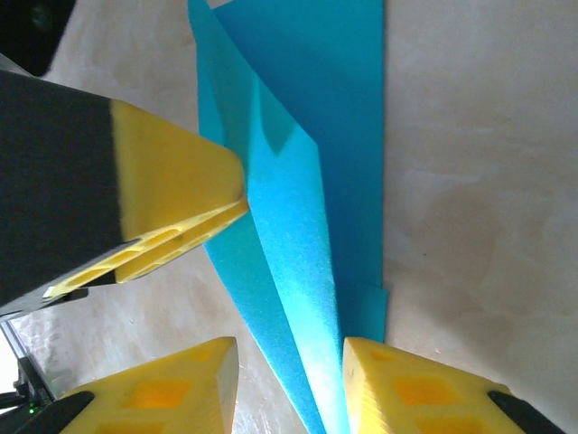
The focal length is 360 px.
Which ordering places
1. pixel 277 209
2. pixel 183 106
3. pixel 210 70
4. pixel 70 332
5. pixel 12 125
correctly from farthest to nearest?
pixel 70 332, pixel 183 106, pixel 210 70, pixel 277 209, pixel 12 125

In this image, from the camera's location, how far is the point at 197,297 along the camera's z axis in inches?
7.27

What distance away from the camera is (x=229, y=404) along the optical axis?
0.274 ft

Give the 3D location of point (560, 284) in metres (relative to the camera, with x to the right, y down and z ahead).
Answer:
(0.064, 0.015, 0.084)

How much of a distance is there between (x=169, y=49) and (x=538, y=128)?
6.57 inches

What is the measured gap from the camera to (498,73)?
0.287 ft

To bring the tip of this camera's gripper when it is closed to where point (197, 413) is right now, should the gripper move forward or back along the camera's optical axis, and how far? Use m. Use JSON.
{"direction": "back", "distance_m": 0.035}

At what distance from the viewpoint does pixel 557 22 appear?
0.079m

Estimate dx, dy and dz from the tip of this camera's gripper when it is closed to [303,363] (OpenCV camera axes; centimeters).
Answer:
(0.5, 1.8, 3.9)

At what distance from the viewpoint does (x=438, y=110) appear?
9.8 centimetres

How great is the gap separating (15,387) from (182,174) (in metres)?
0.500

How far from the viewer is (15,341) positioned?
484 millimetres

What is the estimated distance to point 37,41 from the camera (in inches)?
5.31

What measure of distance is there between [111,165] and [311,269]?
0.225ft

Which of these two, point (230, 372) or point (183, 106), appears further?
point (183, 106)

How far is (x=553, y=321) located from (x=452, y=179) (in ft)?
0.139

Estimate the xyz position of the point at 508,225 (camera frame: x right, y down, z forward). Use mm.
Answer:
(56, 1, 89)

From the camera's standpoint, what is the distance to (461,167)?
9.5cm

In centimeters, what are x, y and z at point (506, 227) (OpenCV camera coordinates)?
(5.5, 0.2, 9.0)

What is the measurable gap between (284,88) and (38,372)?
479 mm

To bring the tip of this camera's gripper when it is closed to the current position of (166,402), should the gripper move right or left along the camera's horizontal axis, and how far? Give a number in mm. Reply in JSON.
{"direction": "left", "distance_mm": 25}

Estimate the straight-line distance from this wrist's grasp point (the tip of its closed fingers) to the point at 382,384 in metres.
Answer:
0.032

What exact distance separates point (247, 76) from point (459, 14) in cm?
7.2

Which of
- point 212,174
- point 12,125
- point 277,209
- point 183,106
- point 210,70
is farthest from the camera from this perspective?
point 183,106

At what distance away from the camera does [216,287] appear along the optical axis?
17.3cm

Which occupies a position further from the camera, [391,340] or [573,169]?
[391,340]

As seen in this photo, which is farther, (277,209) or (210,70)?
(210,70)
